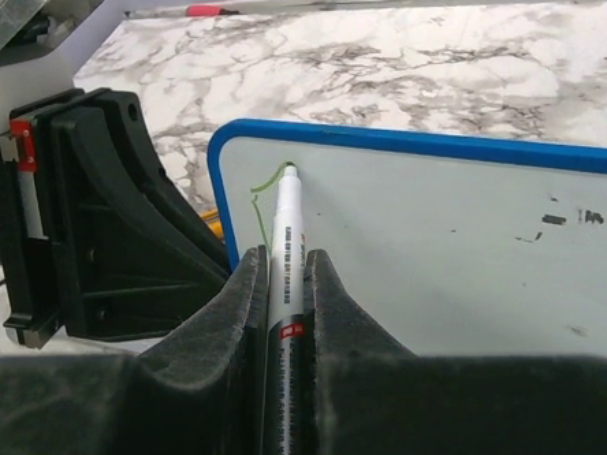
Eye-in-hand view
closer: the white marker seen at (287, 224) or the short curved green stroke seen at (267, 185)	white marker
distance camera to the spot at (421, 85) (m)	0.48
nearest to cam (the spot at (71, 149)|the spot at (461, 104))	spot at (71, 149)
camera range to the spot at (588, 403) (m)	0.03
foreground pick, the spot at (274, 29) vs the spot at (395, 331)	spot at (395, 331)
